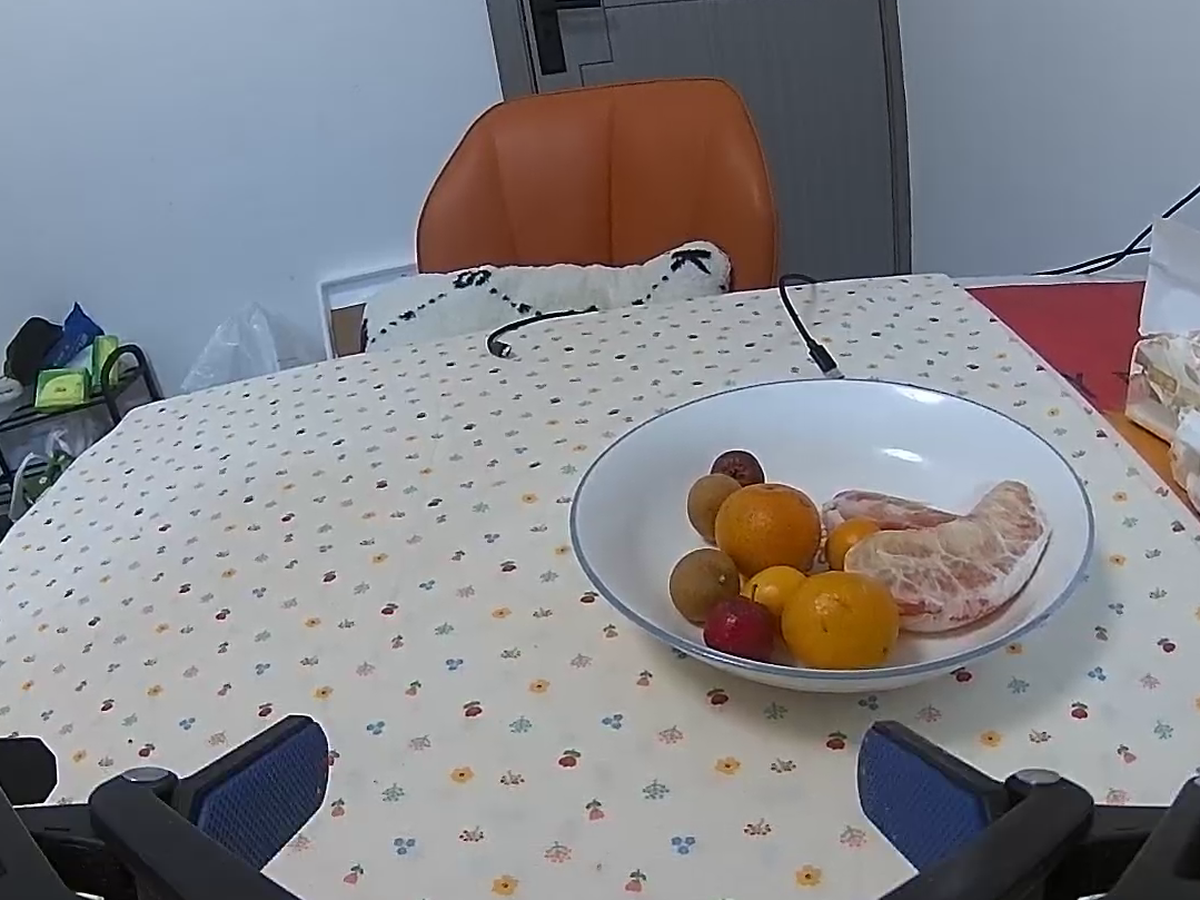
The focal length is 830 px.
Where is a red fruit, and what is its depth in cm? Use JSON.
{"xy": [741, 627], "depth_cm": 27.3}
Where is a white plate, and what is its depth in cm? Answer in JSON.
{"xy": [821, 437], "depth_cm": 38.9}
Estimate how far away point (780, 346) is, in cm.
53.3
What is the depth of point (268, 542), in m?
0.428
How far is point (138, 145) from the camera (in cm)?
159.2
